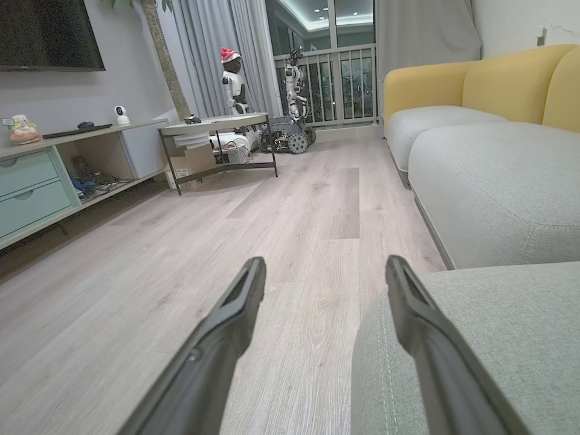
Give the depth of the low cabinet at pixel (9, 182) relative to the camera. -> Roughly 1.41 metres.
Tell me the distance from the viewpoint to the table at pixel (215, 126). -> 2.08 metres.
In this image, which is closer: the spot at pixel (560, 46) or the spot at pixel (475, 182)? -> The spot at pixel (475, 182) is in front.
